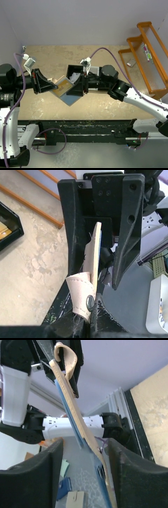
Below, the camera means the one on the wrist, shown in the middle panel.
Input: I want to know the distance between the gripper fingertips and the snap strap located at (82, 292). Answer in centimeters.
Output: 3.9 cm
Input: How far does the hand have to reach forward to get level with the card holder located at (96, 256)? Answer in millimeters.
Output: 19 mm
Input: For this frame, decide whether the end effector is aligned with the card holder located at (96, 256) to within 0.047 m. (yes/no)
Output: yes
